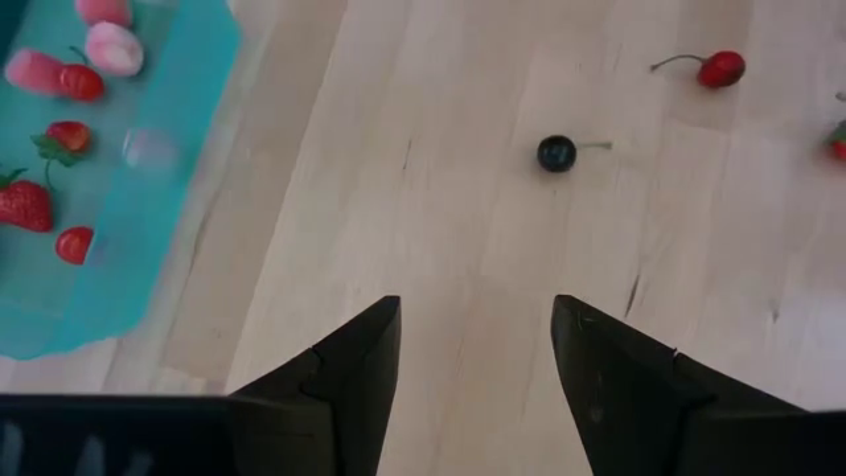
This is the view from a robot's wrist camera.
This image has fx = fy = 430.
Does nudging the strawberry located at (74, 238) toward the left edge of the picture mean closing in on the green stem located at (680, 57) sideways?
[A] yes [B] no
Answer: B
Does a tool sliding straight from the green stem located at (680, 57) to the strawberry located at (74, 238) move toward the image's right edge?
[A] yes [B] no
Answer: B
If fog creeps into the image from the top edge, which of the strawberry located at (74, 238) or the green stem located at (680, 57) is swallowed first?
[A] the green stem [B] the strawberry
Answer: A
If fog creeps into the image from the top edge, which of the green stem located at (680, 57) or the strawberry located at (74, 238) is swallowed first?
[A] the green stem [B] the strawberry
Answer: A
